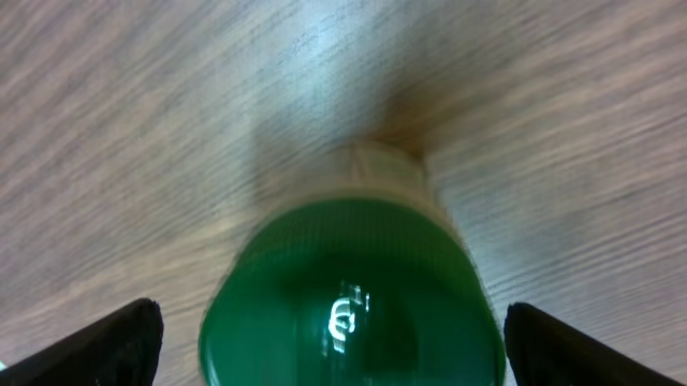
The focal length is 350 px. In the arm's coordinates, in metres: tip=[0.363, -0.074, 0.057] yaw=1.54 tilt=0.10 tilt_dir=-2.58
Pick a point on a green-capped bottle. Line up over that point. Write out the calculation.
Green-capped bottle: at (349, 306)
Where the gripper would land: (349, 221)
Offset right in the picture ≈ 0.003 m
Offset up in the picture ≈ 0.021 m, after correcting for the viewing angle (in raw pixels, the point is below the landing spot)
Picture right, in the arm's axes = (cos(yaw), sin(yaw)) = (cos(1.54), sin(1.54)) = (0.031, 1.000)
Picture up, in the arm's axes = (-sin(yaw), cos(yaw)) = (-1.000, 0.031)
Move = offset right * picture right + offset up * picture up = 0.003 * (0.031, 1.000) + 0.021 * (-1.000, 0.031) = (-0.021, 0.004) m
Target = tip + move = (0.363, -0.074) + (-0.021, 0.004) = (0.342, -0.070) m
Distance to move = sqrt((-0.021)^2 + 0.004^2) = 0.021 m
Lined up already (within 0.02 m)? 0.021 >= 0.02, so no
